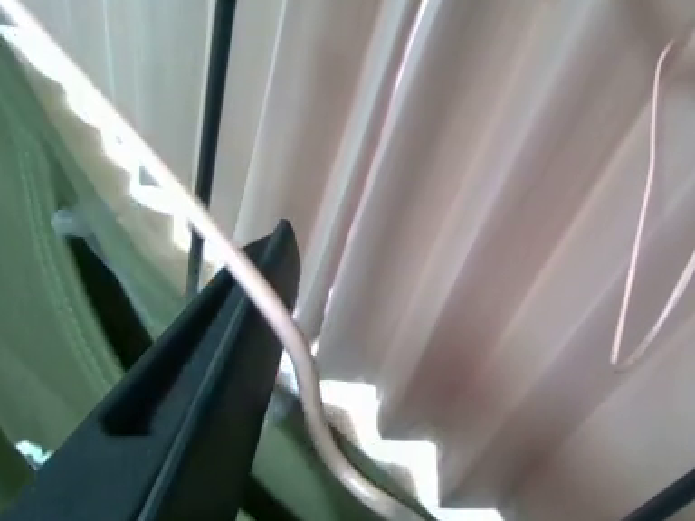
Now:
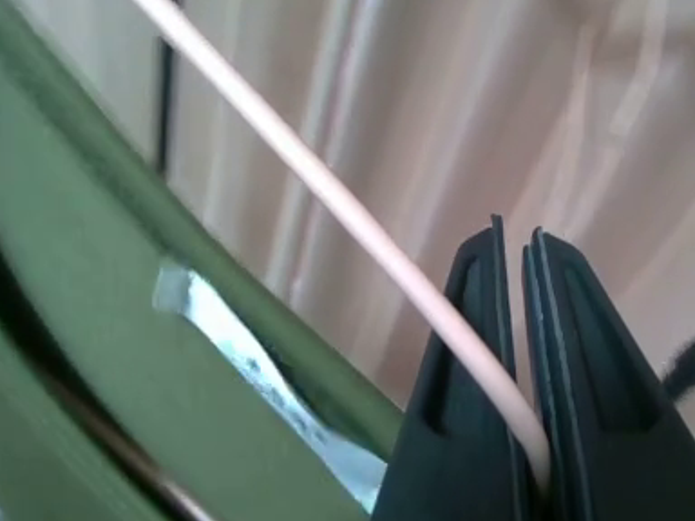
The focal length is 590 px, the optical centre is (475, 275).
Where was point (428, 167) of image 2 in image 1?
[477, 182]
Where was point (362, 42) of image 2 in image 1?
[418, 49]
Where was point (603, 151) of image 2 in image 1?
[670, 179]
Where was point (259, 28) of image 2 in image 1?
[311, 28]
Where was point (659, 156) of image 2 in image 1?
out of view
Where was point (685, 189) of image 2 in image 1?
out of view
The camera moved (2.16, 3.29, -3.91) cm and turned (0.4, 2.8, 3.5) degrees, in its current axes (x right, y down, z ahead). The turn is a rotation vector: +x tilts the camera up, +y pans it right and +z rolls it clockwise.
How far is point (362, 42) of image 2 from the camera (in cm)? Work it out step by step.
Same point in image 1: (418, 49)
Lens distortion: small
Without the rotation = (418, 49) rotated by (-0.4, -2.8, -3.5) degrees = (375, 57)
Parallax in y = 57 - 42 = 15 px
Pixels from centre = 57 - 275 = -218 px
Depth = (focal length × move down - pixels from centre × move ahead) / parallax = (590 × 3.29 - (-218) × (-3.91)) / 15 = (1941.1 - 852.38) / 15 = 1088.72 / 15 = 72.6 cm
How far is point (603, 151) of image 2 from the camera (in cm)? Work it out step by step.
Same point in image 1: (670, 179)
Lens distortion: small
Without the rotation = (670, 179) rotated by (-0.4, -2.8, -3.5) degrees = (632, 174)
Parallax in x = 632 - 603 = 29 px
Pixels from centre = 632 - 475 = 157 px
Depth = (focal length × move right - pixels from centre × move ahead) / parallax = (590 × 2.16 - 157 × (-3.91)) / 29 = (1274.4 - (-613.87)) / 29 = 1888.27 / 29 = 65.1 cm
